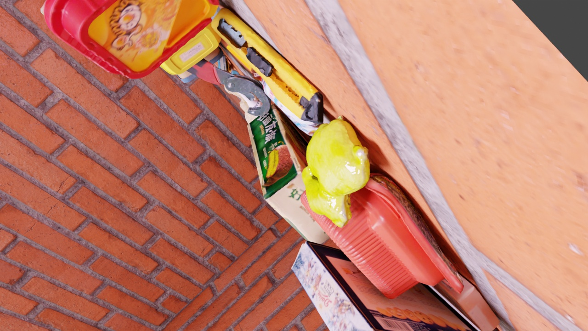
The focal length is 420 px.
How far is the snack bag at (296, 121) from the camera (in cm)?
40.4
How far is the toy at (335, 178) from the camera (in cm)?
36.7
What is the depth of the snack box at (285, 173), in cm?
63.1
